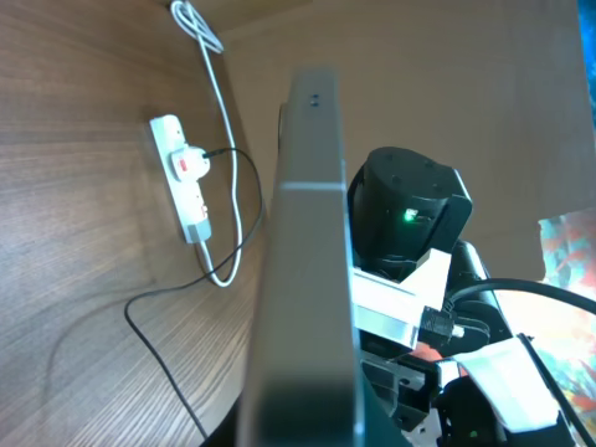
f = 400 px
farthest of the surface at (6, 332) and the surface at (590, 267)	surface at (590, 267)
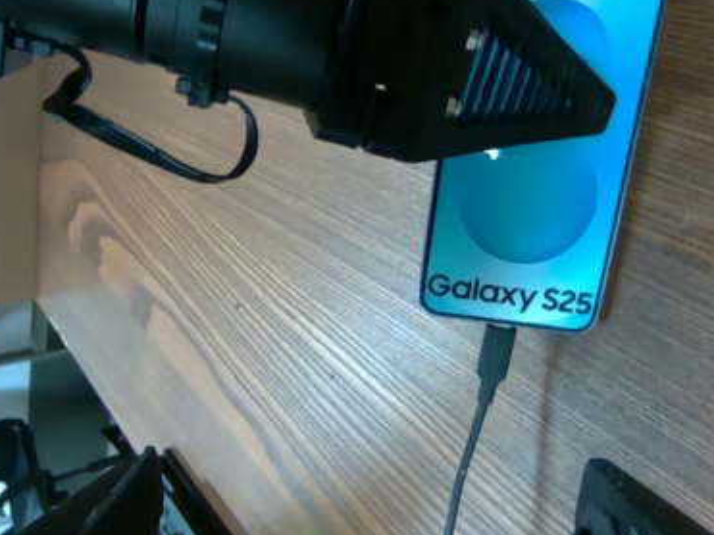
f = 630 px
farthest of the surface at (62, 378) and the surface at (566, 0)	surface at (62, 378)
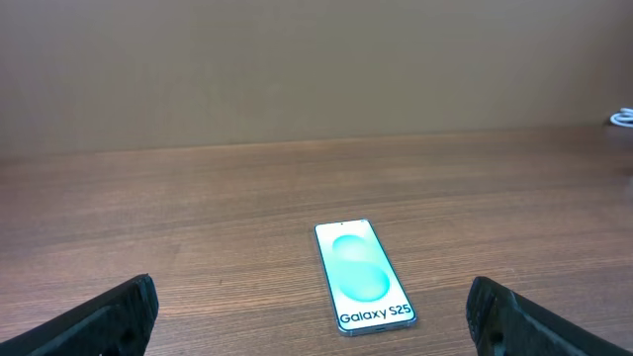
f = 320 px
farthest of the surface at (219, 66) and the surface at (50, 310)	surface at (219, 66)
